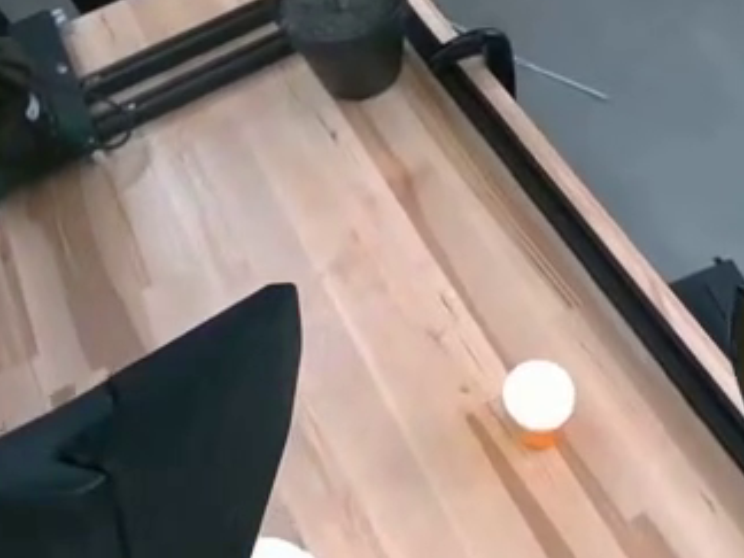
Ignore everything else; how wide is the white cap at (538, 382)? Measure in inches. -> 1.8 inches, roughly.
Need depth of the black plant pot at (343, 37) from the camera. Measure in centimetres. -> 62.4 centimetres or so.
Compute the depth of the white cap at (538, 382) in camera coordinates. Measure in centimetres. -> Around 47.7 centimetres.
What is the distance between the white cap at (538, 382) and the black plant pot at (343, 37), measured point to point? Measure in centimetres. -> roughly 32.4 centimetres
